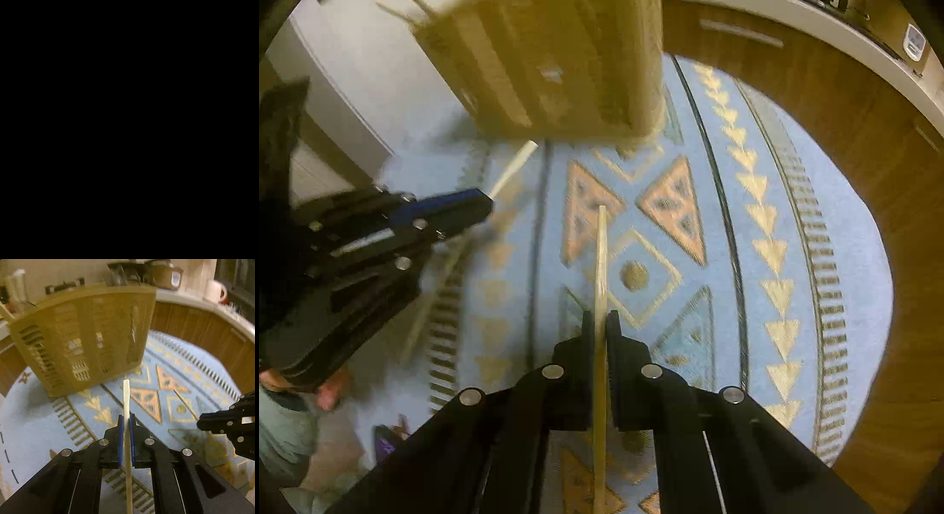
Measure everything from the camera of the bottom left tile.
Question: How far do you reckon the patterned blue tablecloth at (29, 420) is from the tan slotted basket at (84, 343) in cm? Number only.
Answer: 16.0

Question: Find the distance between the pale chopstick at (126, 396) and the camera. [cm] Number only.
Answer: 15.4

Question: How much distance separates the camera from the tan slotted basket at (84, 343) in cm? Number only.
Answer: 13.1

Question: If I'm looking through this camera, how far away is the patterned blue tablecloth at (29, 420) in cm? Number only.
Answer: 15.1

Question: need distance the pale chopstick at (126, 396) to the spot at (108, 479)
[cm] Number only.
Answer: 11.3

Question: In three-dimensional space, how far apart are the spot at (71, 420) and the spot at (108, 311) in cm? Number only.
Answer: 15.4

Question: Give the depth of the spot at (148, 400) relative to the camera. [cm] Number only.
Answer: 19.0

